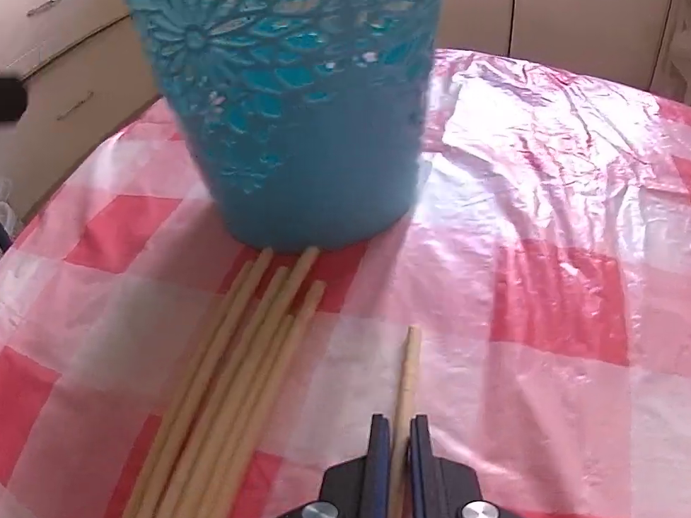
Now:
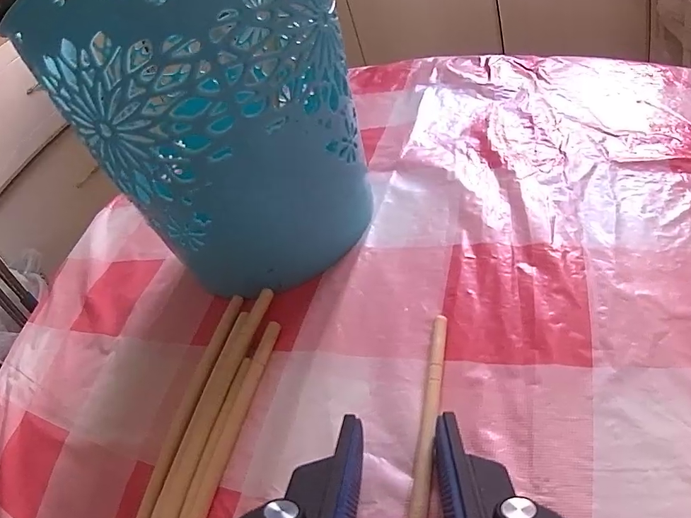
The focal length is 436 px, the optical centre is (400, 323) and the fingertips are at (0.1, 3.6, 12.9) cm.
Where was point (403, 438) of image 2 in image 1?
[463, 413]
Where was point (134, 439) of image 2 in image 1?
[145, 389]
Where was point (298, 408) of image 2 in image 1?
[351, 374]
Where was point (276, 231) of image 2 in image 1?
[340, 188]
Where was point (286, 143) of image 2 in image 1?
[378, 102]
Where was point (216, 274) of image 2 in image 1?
[255, 222]
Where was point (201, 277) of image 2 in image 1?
[228, 223]
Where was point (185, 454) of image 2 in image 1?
[217, 411]
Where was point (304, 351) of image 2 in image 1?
[355, 315]
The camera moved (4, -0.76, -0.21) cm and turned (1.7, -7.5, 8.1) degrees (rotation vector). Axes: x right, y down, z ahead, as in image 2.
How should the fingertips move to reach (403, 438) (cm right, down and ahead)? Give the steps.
Same point in image 1: (463, 413)
Lens distortion: small
Corrected for the turn = (463, 413) rotated by (-1.7, 7.5, -8.1) degrees = (537, 415)
Parallax in x = 537 - 403 = 134 px
Pixels from centre = 537 - 400 = 137 px
Depth = (focal length × move right - pixels from centre × move ahead) / parallax = (436 × 4 - 137 × (-0.21)) / 134 = (1744 - (-28.77)) / 134 = 1772.77 / 134 = 13.2 cm
Right of the camera = (x - centre x) × depth / focal length = (403 - 400) × 13.2 / 436 = 0.1 cm
Down from the camera = (y - centre y) × depth / focal length = (438 - 323) × 13.2 / 436 = 3.5 cm
From the fingertips = (right, down, depth) - fingertips = (0.1, 3.5, 13.2) - (0.1, 3.6, 12.9) = (0.0, -0.1, 0.3) cm
Between the fingers? yes
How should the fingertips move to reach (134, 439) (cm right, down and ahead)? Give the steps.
Same point in image 1: (145, 389)
Lens distortion: too large to triangulate
Depth ≈ 15.2 cm
Right of the camera ≈ -11.1 cm
Down from the camera ≈ 4.9 cm
From the fingertips = (right, down, depth) - fingertips = (-11.1, 4.9, 15.2) - (0.1, 3.6, 12.9) = (-11.2, 1.3, 2.3) cm
Between the fingers? no
